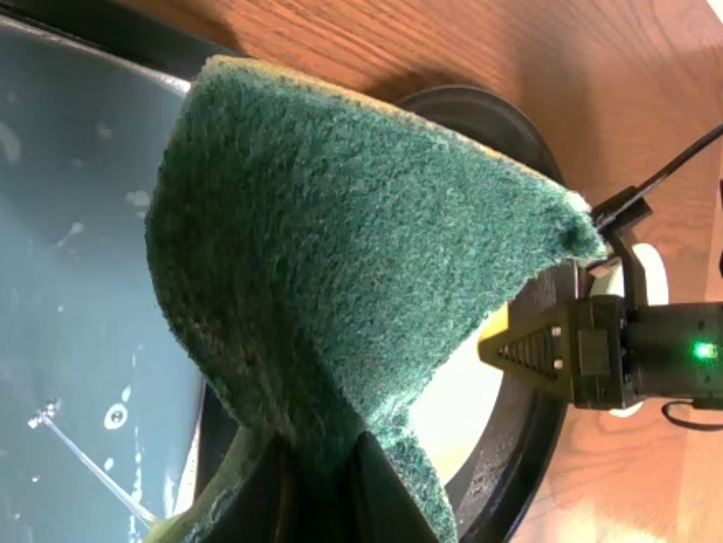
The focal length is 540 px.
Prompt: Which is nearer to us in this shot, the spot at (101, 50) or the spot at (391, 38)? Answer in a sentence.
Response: That would be the spot at (101, 50).

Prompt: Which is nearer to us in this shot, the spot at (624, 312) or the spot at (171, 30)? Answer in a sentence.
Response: That would be the spot at (171, 30).

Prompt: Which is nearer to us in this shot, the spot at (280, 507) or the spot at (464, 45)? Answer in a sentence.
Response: That would be the spot at (280, 507).

